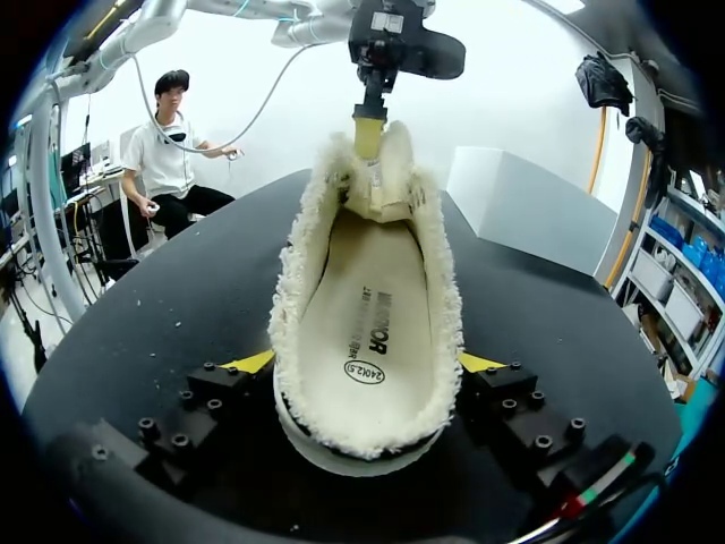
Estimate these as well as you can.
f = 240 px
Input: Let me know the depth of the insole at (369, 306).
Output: As far as I can tell, the insole at (369, 306) is 126 mm from the camera.
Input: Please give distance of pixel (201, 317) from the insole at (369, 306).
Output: In the real scene, pixel (201, 317) and the insole at (369, 306) are separated by 111 mm, point to point.
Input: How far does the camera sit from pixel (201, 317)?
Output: The estimated depth of pixel (201, 317) from the camera is 129 mm.
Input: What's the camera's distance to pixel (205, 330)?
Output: Pixel (205, 330) appears at a camera distance of 122 mm.
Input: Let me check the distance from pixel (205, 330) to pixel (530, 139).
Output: Straight-line distance, pixel (205, 330) to pixel (530, 139): 1658 mm.
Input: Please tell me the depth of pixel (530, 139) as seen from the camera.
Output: The depth of pixel (530, 139) is 1027 mm.
